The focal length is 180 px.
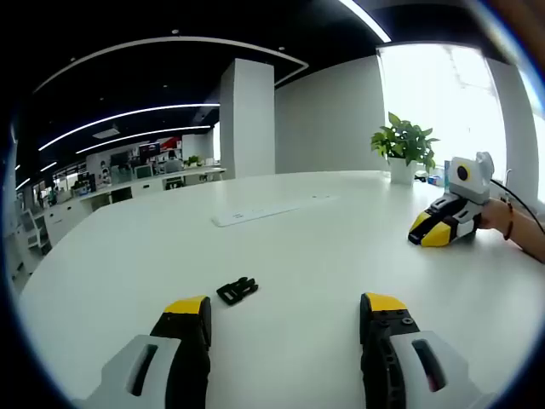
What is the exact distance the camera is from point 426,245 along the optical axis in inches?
6.99

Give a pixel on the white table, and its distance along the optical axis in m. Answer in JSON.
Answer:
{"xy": [306, 248], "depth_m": 0.202}

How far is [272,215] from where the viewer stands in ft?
1.027

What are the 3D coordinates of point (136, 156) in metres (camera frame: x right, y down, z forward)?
(-3.690, -1.470, 3.326)

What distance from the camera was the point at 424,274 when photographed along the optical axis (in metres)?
0.131

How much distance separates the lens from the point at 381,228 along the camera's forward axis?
24.5cm

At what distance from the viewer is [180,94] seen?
3.011 metres

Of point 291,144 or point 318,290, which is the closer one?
point 318,290

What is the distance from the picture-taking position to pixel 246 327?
0.329 feet

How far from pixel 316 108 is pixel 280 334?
3.173 m

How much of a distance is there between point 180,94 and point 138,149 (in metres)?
1.783

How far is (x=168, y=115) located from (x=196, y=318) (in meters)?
5.784

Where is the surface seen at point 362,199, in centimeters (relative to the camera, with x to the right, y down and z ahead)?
(19.7, -3.4, 40.5)

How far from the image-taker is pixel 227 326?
10.0cm

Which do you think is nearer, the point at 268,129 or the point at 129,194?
the point at 129,194

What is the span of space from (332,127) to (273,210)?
2.644m

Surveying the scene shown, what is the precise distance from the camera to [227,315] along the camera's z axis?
11.0cm

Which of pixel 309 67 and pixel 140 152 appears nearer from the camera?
pixel 309 67

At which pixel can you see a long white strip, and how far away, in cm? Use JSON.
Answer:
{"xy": [260, 213], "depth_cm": 32.0}

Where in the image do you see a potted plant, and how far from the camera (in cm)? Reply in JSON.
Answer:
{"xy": [404, 146], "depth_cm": 64.5}
